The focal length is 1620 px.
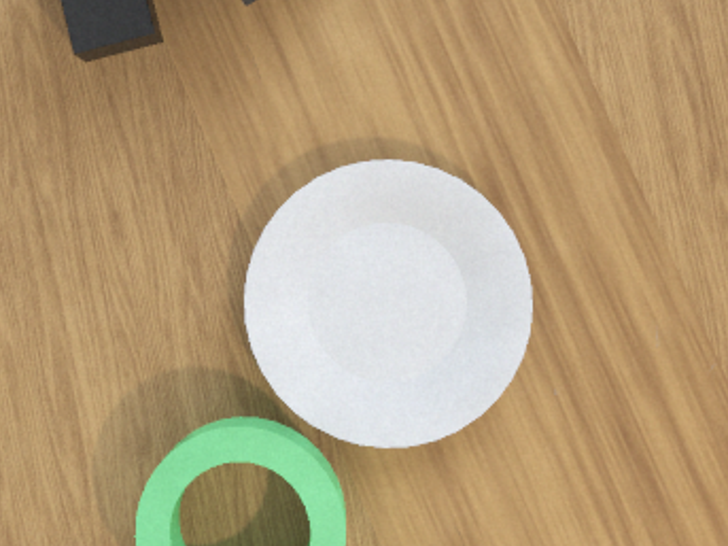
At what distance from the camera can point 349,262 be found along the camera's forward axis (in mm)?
924

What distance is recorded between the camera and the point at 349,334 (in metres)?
0.925

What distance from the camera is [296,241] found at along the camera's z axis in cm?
91.6

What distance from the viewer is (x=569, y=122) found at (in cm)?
92.8

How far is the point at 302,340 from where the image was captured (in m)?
0.921

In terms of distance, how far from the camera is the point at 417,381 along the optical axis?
92.5cm

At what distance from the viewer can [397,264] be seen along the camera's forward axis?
0.924m

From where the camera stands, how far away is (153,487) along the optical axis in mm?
883
